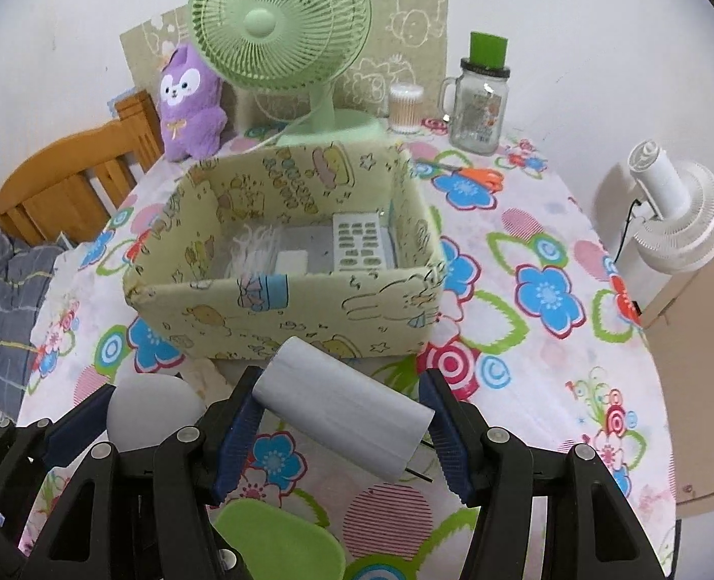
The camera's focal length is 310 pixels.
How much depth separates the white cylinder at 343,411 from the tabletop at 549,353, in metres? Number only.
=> 0.135
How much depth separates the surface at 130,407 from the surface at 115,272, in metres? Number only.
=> 0.201
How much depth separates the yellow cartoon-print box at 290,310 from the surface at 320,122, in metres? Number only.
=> 0.248
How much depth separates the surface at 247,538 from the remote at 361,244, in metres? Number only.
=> 0.119
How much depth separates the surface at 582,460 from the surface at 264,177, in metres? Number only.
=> 0.205
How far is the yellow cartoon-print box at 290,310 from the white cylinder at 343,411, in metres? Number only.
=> 0.089
